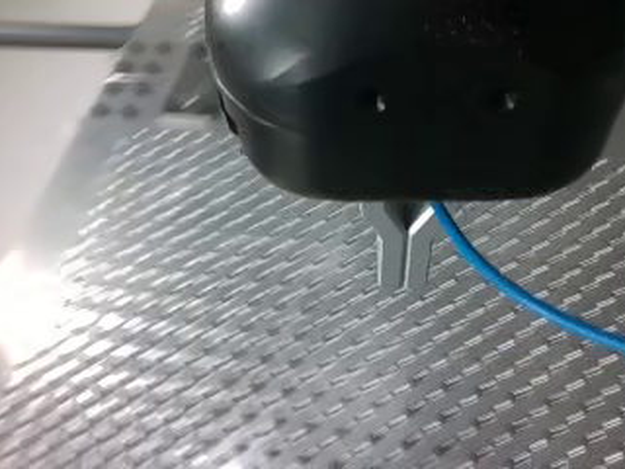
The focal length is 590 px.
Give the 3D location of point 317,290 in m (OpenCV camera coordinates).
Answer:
(0.003, 0.039, 0.414)

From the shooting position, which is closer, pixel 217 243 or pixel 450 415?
pixel 450 415

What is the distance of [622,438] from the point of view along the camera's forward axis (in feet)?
1.047

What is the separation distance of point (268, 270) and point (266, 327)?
0.045 metres

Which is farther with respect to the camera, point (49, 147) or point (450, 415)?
point (49, 147)

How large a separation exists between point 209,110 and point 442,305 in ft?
0.913

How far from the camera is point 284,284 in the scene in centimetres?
42.2

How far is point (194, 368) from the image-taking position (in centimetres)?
39.8

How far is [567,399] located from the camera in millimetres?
337

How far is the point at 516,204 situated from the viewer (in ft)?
1.391

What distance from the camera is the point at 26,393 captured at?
1.351 feet

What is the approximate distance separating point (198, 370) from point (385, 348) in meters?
0.125

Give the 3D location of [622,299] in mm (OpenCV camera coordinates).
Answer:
(198, 42, 366)

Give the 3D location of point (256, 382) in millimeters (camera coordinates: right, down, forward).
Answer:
(-36, 95, 382)

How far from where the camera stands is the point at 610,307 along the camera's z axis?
365 millimetres

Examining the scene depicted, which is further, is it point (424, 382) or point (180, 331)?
point (180, 331)

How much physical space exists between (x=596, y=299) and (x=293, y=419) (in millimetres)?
207

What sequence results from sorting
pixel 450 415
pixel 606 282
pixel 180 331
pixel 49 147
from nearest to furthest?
pixel 450 415 < pixel 606 282 < pixel 180 331 < pixel 49 147

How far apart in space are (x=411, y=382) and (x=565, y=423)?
0.092 meters

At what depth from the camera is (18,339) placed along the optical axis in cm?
43.8

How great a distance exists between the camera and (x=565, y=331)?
361 mm

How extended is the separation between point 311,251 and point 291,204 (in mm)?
48

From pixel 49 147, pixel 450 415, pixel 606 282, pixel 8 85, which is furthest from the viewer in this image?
pixel 8 85
